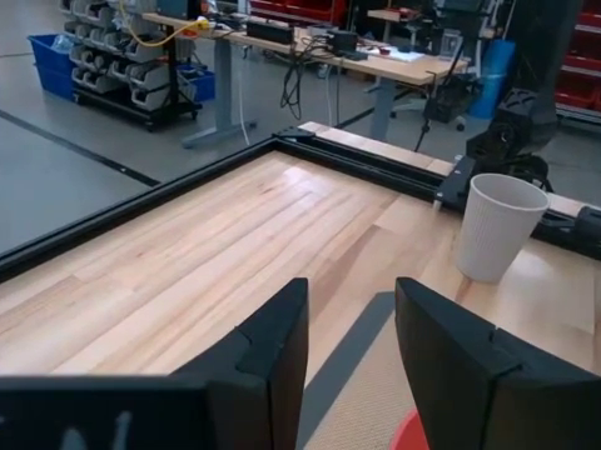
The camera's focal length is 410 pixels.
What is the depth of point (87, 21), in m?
2.721
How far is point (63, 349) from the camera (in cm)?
34.1
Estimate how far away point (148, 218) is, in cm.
51.8
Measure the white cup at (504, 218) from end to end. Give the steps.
Physical size ≈ 12.4 cm
Opposite edges: (491, 281), (513, 177)
Size in pixels = √((513 − 491)² + (281 − 177)²) = 106 px
